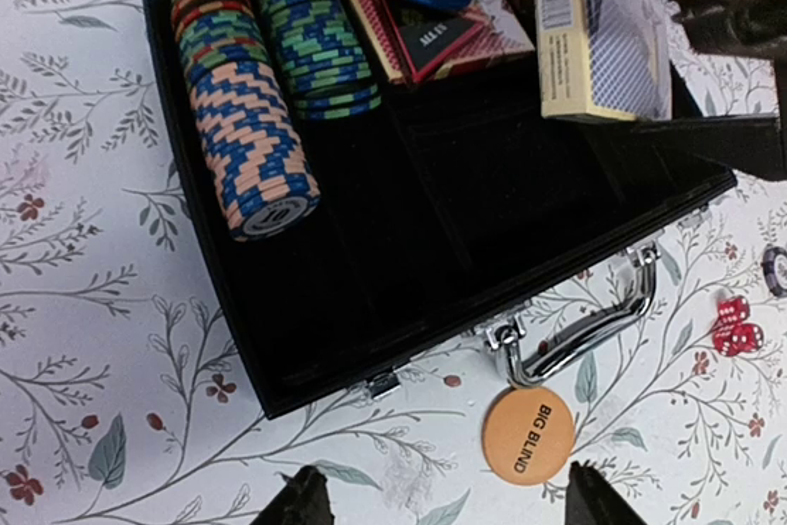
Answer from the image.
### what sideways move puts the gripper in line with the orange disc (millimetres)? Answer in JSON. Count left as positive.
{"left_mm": -37}

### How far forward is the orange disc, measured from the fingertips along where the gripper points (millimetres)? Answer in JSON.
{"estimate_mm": 94}

